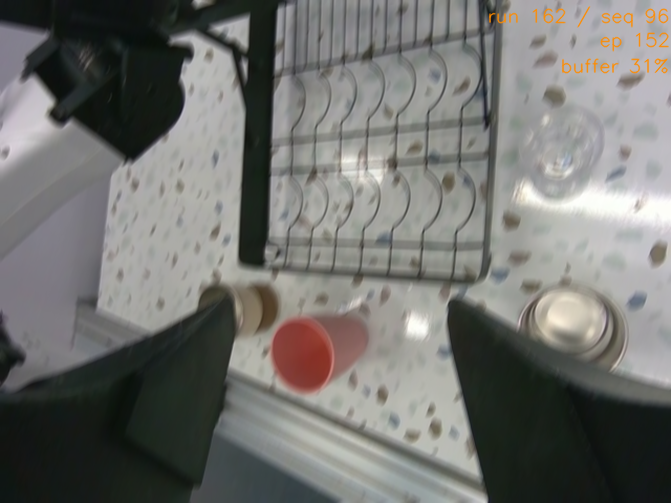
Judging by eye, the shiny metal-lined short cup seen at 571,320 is 39.5 cm from the camera.
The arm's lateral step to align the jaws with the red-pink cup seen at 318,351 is 2.8 cm left.
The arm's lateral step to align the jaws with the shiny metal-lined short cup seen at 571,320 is 22.1 cm right.
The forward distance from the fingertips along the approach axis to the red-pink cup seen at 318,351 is 14.1 cm.
